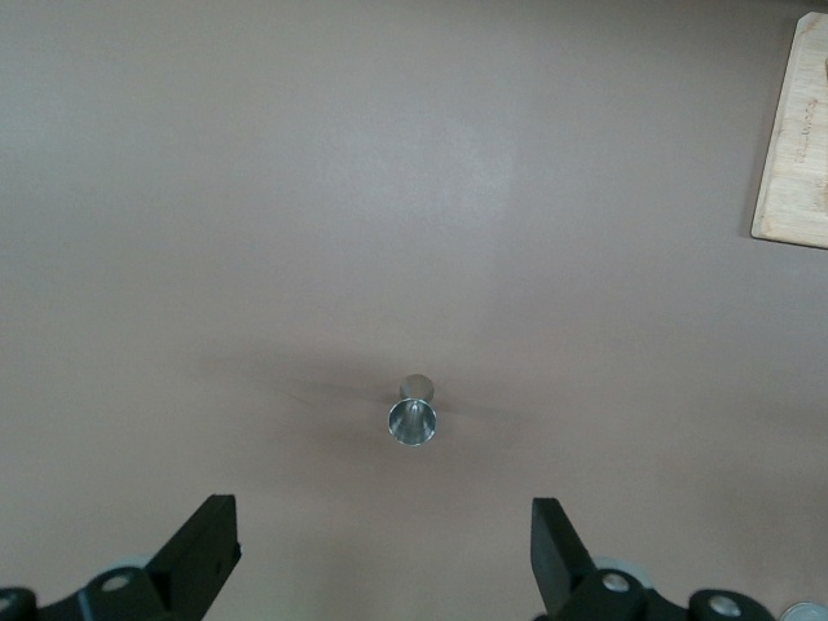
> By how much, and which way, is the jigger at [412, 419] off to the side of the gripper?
Close to 0.3 centimeters right.
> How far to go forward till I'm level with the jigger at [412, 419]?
I'd say 34.7 centimeters.
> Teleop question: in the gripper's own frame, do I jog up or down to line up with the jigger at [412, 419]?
Shift down.
